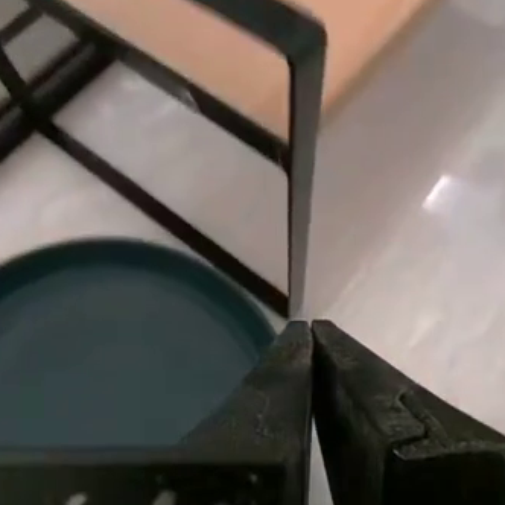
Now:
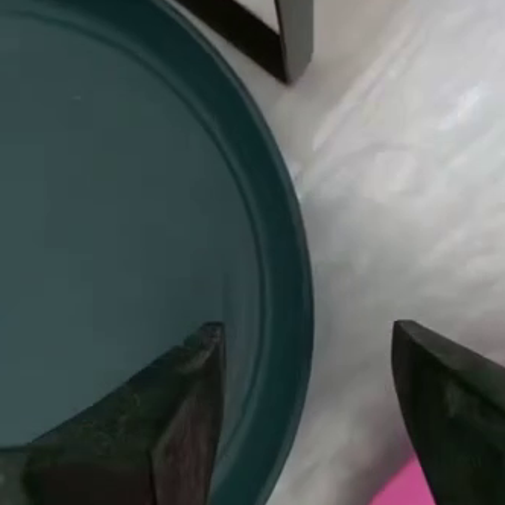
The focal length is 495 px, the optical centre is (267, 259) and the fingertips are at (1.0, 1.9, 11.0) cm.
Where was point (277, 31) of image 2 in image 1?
[287, 293]
